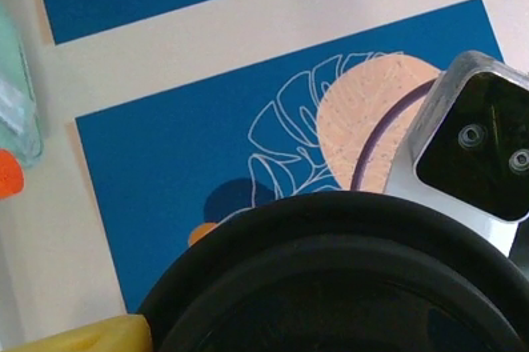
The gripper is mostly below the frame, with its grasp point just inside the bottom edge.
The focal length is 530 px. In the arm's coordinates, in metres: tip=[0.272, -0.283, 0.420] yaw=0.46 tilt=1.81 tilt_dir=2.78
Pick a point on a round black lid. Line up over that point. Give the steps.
Round black lid: at (347, 347)
Spot straight below the gripper: (342, 342)
Error right in the image ≈ 0.001 m
Error up in the image ≈ -0.007 m
Image right, in the arm's axes = (cos(yaw), sin(yaw)) = (cos(0.46), sin(0.46)) = (0.896, 0.444)
Image up, in the arm's axes = (-sin(yaw), cos(yaw)) = (-0.444, 0.896)
Move = error right * image right + error up * image up = 0.001 * (0.896, 0.444) + (-0.007) * (-0.444, 0.896) = (0.004, -0.006) m
New position = tip + move = (0.272, -0.283) + (0.004, -0.006) = (0.276, -0.289) m
Length of the move = sqrt(0.004^2 + (-0.006)^2) = 0.007 m
Lined up before the move (within 0.02 m)? 0.007 < 0.02, so yes
